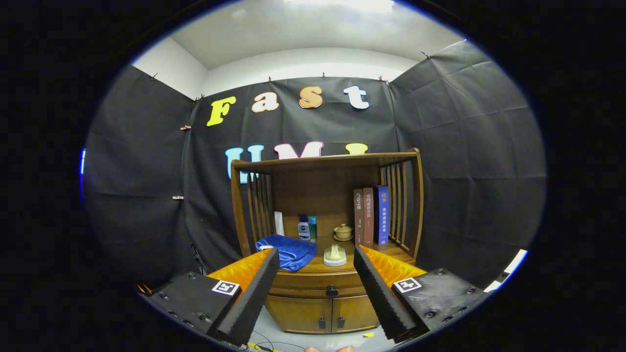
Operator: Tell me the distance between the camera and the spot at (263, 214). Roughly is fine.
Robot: 63 centimetres
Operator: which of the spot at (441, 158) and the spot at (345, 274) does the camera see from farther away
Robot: The spot at (441, 158)
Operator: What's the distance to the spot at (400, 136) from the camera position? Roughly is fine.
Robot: 112 centimetres
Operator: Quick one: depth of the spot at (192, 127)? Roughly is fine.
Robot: 106 centimetres
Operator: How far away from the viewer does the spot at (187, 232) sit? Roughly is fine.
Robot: 95 centimetres
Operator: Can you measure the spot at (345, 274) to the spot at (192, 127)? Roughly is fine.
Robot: 165 centimetres
